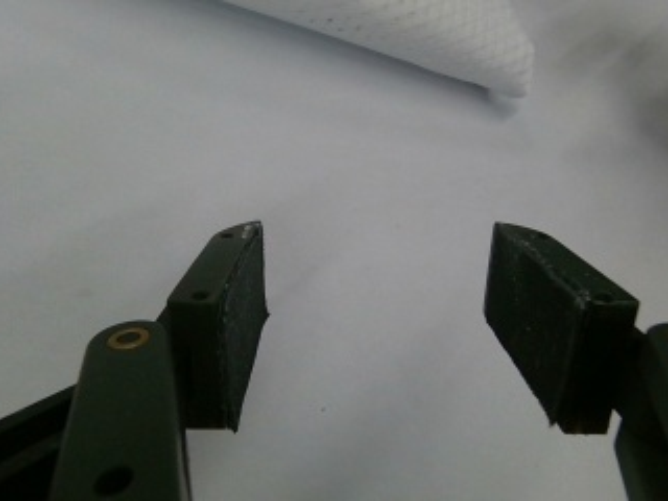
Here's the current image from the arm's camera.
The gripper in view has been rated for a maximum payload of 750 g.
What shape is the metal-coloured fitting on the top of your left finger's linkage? A small round ring
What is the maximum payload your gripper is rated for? My gripper is rated for a maximum payload of 750 g.
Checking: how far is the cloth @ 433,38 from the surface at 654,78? 19.2 centimetres
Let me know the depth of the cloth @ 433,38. 19.8 centimetres
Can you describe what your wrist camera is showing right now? I see my two dark gripper fingers, open with nothing held between them, over a plain pale surface. Near the top of the view is part of a white item with a textured pattern, cut off by the edge of the picture.
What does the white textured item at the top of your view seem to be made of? It seems to be made of a soft fabric or paper-like material.
